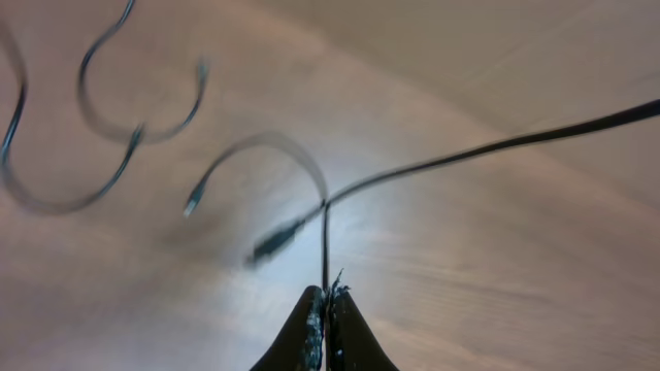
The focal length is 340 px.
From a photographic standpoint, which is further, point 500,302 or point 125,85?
point 500,302

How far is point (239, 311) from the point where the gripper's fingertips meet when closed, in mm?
378

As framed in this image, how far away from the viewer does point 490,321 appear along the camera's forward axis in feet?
1.730

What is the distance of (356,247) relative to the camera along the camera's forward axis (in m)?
0.485

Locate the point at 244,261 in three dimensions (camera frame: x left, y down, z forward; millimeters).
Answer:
(114, 99, 441)

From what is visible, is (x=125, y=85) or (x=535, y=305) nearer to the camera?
(x=125, y=85)

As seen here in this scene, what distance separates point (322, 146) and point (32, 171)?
14.03 inches

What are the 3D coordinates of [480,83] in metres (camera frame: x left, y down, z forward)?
(-0.229, -0.157, 0.513)

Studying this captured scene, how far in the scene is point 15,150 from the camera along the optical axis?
0.390 meters

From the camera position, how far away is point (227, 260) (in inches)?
17.16

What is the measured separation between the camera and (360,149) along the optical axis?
507mm

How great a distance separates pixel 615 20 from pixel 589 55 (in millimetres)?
55

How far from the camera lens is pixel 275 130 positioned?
1.563ft

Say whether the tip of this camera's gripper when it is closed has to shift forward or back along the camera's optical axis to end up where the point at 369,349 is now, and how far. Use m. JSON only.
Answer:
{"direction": "back", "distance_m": 0.035}

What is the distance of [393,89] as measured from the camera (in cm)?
53.7

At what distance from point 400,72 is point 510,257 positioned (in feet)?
1.165

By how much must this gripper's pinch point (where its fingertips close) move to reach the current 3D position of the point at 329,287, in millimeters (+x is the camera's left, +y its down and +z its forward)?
(1, 106, 370)

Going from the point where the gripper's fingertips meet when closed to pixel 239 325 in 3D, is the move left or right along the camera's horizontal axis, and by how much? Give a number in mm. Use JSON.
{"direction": "left", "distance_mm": 116}

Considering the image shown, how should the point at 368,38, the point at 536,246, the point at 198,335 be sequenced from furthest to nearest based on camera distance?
1. the point at 536,246
2. the point at 368,38
3. the point at 198,335

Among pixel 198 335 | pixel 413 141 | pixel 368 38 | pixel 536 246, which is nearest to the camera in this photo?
pixel 198 335

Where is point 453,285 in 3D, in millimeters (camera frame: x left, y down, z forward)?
(-190, 155, 518)

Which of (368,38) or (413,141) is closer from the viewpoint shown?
(368,38)

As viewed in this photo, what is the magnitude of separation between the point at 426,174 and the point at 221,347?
38.2 cm

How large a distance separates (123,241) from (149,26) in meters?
0.288

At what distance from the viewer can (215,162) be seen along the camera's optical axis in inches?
17.65

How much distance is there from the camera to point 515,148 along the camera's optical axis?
23.07 inches

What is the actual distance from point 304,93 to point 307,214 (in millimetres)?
179
